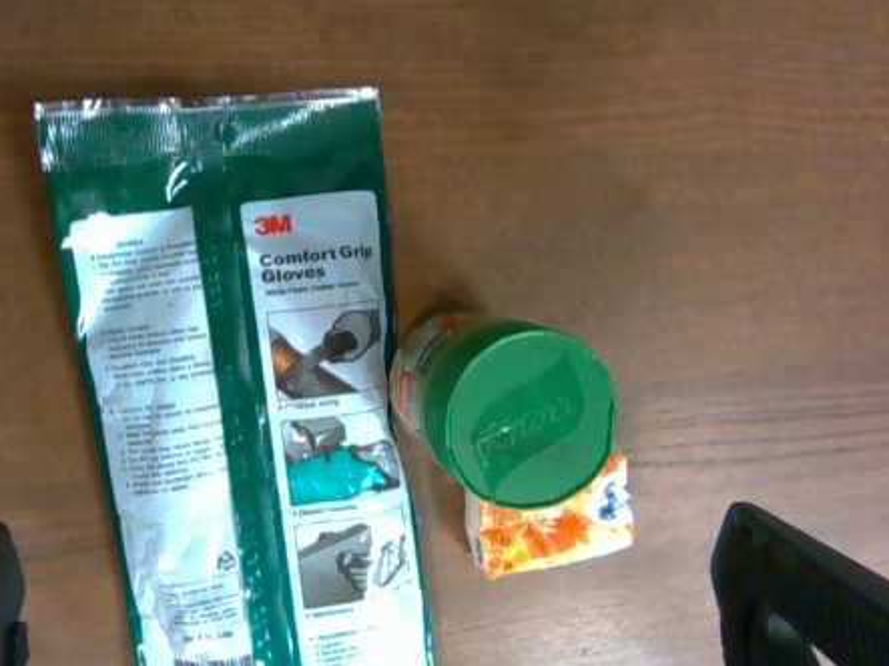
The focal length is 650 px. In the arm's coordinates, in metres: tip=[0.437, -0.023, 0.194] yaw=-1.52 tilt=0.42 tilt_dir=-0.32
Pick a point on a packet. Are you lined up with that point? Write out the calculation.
Packet: pixel (219, 193)
Where the gripper would land: (278, 376)
Gap right in the picture ≈ -0.025 m
Gap up in the picture ≈ 0.077 m
Picture right, in the arm's axes = (cos(yaw), sin(yaw)) = (cos(-1.52), sin(-1.52)) = (0.051, -0.999)
Picture up, in the arm's axes = (-sin(yaw), cos(yaw)) = (0.999, 0.051)
Move = gap right × picture right + gap up × picture up = -0.025 × (0.051, -0.999) + 0.077 × (0.999, 0.051) = (0.076, 0.029) m
Goal = tip + move = (0.437, -0.023) + (0.076, 0.029) = (0.513, 0.006) m
Distance to move = √(0.076² + 0.029²) = 0.081 m
Lined up (within 0.02 m)? 0.081 ≥ 0.02, so no
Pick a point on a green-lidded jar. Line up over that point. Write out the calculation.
Green-lidded jar: pixel (504, 398)
Where the gripper would land: (278, 376)
Gap right in the picture ≈ 0.074 m
Gap up in the picture ≈ 0.001 m
Picture right, in the arm's axes = (cos(yaw), sin(yaw)) = (cos(-1.52), sin(-1.52)) = (0.051, -0.999)
Picture up, in the arm's axes = (-sin(yaw), cos(yaw)) = (0.999, 0.051)
Move = gap right × picture right + gap up × picture up = 0.074 × (0.051, -0.999) + 0.001 × (0.999, 0.051) = (0.005, -0.074) m
Goal = tip + move = (0.437, -0.023) + (0.005, -0.074) = (0.442, -0.097) m
Distance to move = √(0.005² + (-0.074)²) = 0.074 m
Lined up before the move (within 0.02 m)? 0.074 ≥ 0.02, so no
